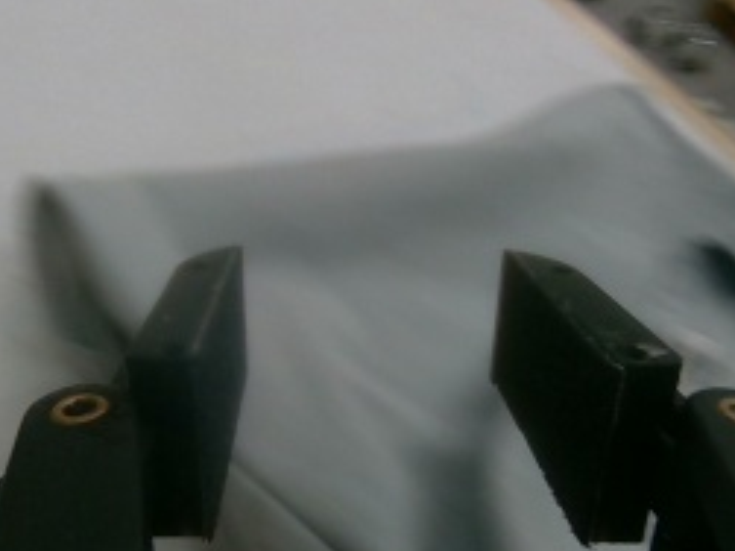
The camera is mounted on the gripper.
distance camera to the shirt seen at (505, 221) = 27 cm.
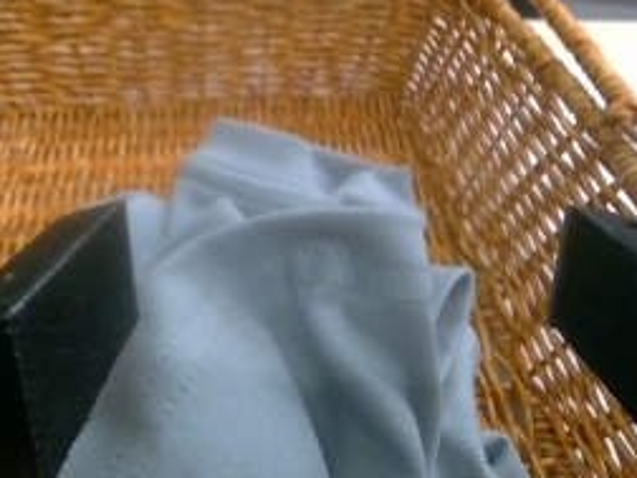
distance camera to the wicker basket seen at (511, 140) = 23 cm.
